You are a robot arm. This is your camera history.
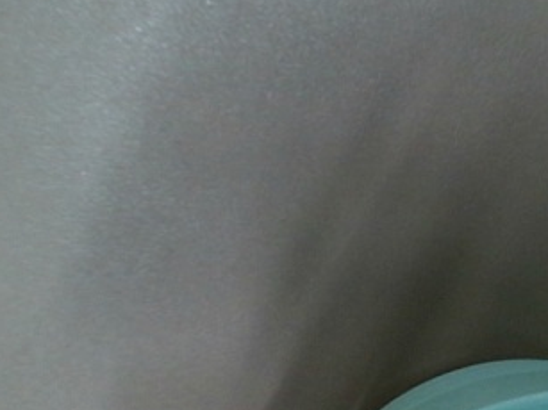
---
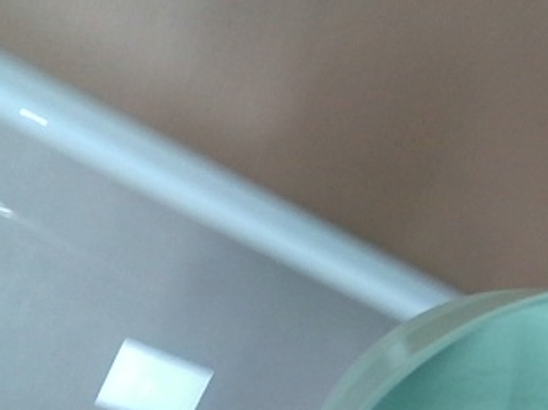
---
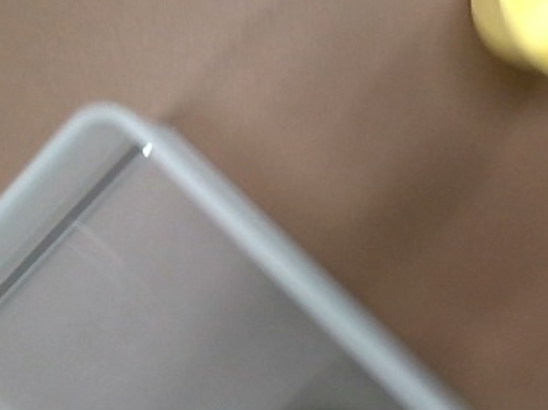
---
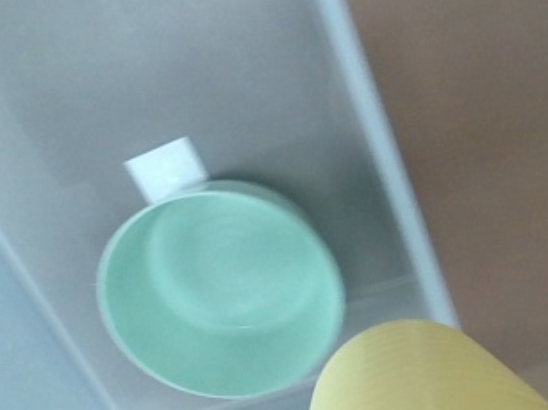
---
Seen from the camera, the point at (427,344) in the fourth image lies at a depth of 17.3 cm.
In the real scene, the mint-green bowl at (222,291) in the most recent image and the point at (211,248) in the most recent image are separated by 2.8 cm, point to point.
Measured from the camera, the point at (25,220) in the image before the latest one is 28.7 cm away.
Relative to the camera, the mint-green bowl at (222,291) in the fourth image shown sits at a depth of 39.9 cm.
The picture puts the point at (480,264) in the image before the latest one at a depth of 35.3 cm.
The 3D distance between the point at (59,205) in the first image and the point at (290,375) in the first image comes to 6.1 cm.
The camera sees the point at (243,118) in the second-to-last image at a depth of 34.2 cm.
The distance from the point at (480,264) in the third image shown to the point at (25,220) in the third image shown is 21.8 cm.
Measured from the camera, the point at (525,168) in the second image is 32.5 cm away.
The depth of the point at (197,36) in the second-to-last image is 33.7 cm.
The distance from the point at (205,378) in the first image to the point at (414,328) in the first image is 4.8 cm.
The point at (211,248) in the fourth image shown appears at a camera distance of 38.8 cm.
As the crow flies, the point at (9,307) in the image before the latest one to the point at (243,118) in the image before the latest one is 15.1 cm.
